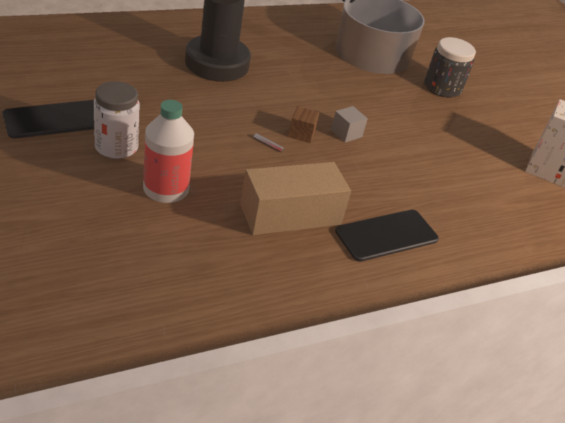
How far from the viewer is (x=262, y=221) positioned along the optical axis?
3.337 feet

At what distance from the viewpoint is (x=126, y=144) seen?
3.581 ft

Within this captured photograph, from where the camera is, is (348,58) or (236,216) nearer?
(236,216)

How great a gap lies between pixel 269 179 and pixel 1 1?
7.547ft

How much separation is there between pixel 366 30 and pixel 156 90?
1.431 feet

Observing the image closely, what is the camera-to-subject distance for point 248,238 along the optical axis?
3.362ft

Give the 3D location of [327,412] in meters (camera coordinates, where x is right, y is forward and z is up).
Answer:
(0.051, 0.801, -0.229)

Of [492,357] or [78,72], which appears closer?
[492,357]

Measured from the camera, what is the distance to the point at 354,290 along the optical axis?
3.220 feet

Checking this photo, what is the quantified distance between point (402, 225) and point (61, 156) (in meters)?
0.542

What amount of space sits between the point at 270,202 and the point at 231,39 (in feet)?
1.434

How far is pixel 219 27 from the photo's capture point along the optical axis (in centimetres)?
127.6

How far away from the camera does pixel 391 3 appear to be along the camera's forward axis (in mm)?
1512

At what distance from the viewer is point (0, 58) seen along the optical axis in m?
1.265

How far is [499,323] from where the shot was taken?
0.819 metres

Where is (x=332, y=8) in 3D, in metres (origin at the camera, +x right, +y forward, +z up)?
(0.118, 1.638, 0.476)

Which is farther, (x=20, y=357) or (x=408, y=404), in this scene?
(x=408, y=404)
